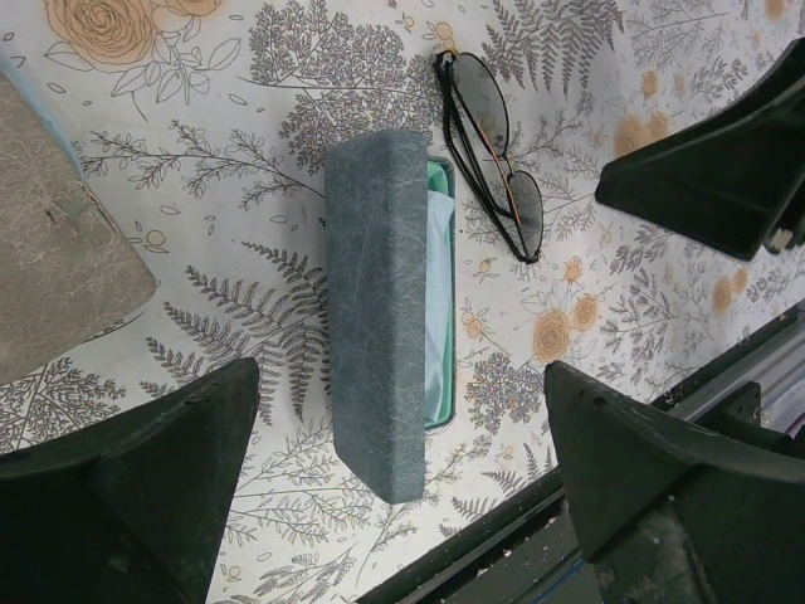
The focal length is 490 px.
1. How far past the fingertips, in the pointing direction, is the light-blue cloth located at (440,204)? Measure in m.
~0.138 m
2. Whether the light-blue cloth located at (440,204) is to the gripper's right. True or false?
True
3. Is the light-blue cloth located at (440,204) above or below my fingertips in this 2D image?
Above
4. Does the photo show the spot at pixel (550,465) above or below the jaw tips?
Below
